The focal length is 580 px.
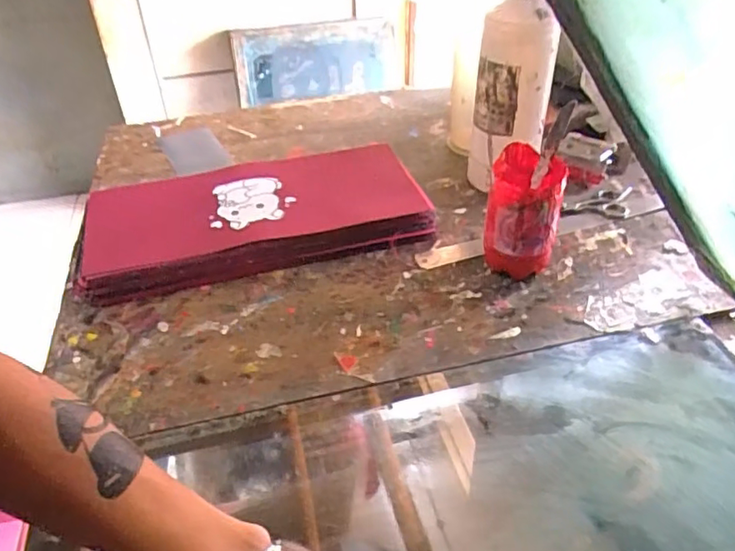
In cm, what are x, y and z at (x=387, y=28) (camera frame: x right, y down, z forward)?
(5.0, -62.7, 147.1)

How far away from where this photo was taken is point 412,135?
81.6cm

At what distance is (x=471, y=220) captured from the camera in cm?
66.4

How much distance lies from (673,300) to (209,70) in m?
1.32

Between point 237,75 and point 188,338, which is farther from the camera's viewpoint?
point 237,75

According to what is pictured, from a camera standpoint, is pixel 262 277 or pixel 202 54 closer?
pixel 262 277

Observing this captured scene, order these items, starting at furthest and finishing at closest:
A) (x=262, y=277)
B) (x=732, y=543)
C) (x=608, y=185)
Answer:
(x=608, y=185)
(x=262, y=277)
(x=732, y=543)

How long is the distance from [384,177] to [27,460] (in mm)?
431

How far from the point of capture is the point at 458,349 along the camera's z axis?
50.8 centimetres

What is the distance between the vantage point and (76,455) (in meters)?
0.33

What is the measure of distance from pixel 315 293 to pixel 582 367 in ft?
0.83

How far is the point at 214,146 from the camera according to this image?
2.688 feet

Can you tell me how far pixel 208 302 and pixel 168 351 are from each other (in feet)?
0.22

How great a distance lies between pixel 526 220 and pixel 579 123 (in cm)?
31.8

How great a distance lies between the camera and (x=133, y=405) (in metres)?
0.47

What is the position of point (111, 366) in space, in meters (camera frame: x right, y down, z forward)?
(-0.222, 0.079, 0.502)

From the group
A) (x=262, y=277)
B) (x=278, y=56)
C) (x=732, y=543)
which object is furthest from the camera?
(x=278, y=56)

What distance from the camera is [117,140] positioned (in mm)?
835

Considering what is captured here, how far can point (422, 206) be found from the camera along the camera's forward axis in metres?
0.61

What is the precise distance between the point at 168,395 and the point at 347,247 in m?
0.23

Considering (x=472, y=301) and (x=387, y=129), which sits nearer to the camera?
(x=472, y=301)

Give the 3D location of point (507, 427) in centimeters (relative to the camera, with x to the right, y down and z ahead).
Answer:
(10.7, 11.7, 44.4)

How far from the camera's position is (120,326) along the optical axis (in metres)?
0.54
